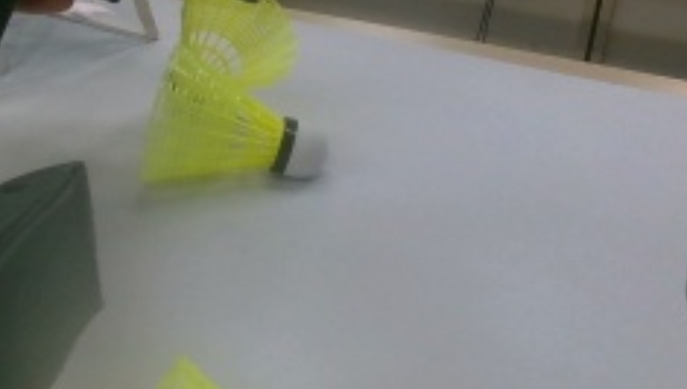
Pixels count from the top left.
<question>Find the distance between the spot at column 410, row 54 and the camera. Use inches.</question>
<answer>18.2in</answer>
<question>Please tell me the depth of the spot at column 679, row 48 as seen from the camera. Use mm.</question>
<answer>1424mm</answer>
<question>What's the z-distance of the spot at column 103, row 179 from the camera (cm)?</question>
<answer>29.1cm</answer>
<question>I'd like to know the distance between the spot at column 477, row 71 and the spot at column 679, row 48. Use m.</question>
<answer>1.221m</answer>
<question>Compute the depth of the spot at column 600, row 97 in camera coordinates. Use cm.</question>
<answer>40.0cm</answer>
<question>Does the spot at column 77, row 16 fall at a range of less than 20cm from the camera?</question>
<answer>no</answer>
